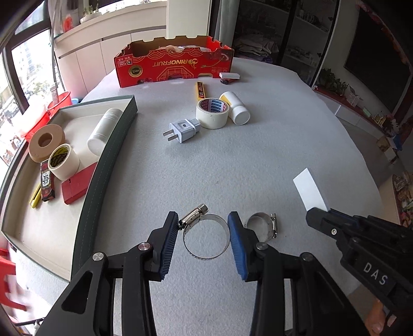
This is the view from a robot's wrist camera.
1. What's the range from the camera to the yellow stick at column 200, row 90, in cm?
30.0 centimetres.
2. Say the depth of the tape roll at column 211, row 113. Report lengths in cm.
22.1 centimetres.
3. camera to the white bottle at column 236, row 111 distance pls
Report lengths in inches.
9.2 inches.
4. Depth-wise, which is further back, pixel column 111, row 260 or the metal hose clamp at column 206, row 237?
The metal hose clamp at column 206, row 237.
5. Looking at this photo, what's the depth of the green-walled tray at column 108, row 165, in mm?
179 millimetres.
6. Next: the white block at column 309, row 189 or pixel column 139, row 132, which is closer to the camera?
The white block at column 309, row 189.
